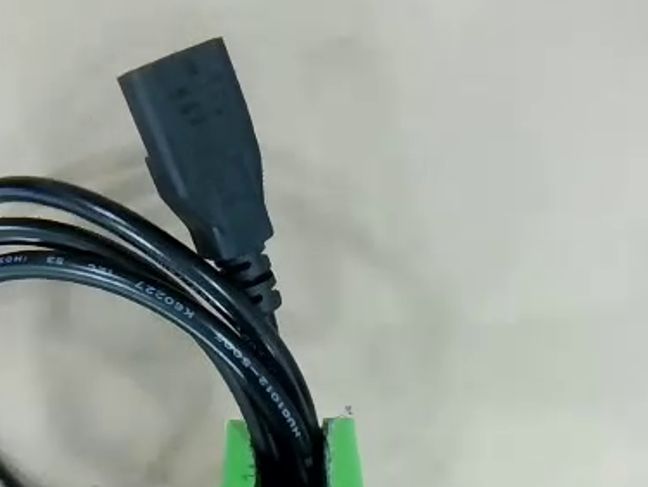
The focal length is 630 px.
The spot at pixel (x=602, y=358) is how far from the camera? The camera is 8.0 in from the spot at pixel (x=602, y=358).
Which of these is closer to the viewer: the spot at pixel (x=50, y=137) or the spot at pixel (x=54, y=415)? The spot at pixel (x=50, y=137), by the look of it.
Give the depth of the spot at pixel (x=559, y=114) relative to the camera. About 7.0 in from the camera.
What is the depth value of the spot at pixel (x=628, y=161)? The camera is 7.2 in from the spot at pixel (x=628, y=161).
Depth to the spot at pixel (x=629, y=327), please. Its depth is about 7.8 in.
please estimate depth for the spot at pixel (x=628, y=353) The camera is 8.0 in from the spot at pixel (x=628, y=353).
